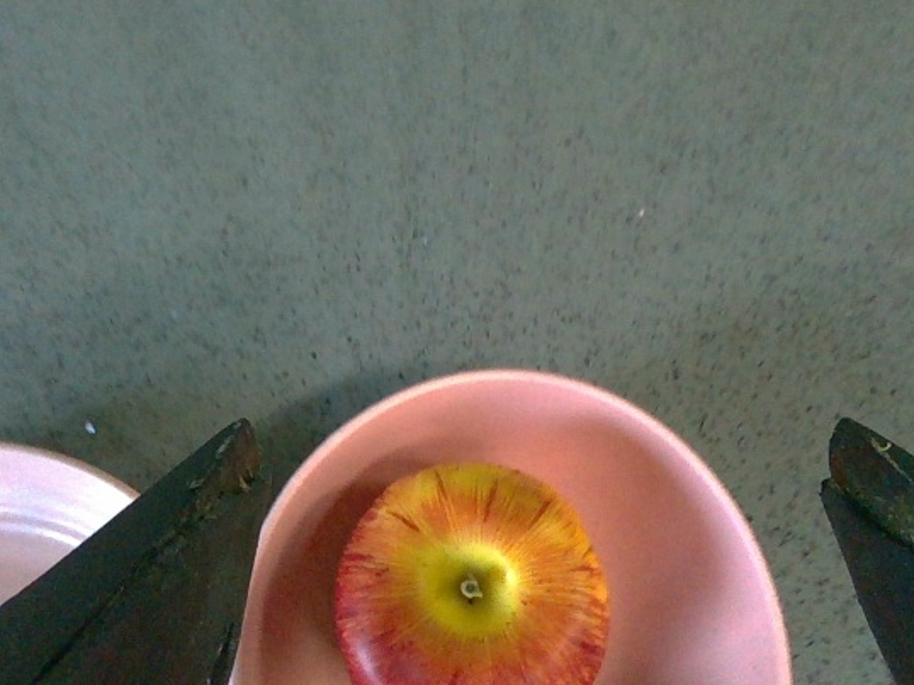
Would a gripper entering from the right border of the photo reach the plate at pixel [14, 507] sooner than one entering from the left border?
no
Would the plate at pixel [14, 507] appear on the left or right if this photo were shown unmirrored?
left
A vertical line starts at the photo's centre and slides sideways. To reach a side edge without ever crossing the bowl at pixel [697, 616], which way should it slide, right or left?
left
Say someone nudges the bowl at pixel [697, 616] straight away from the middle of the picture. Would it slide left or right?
right
